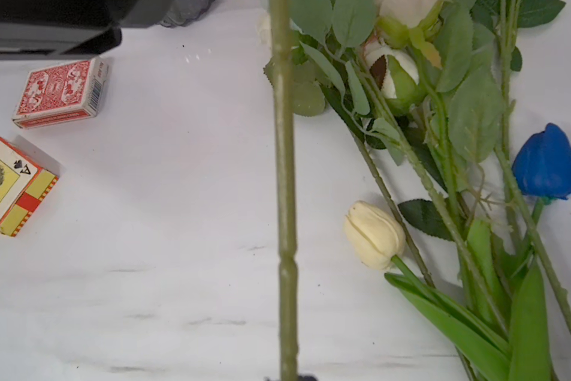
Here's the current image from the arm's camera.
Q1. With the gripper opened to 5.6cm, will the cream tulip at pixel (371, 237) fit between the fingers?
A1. Yes

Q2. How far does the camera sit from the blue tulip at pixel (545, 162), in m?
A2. About 0.246m from the camera.

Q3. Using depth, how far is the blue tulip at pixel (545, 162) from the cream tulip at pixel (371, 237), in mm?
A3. That's roughly 113mm.

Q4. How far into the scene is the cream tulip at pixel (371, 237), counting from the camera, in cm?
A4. That's 25.8cm.

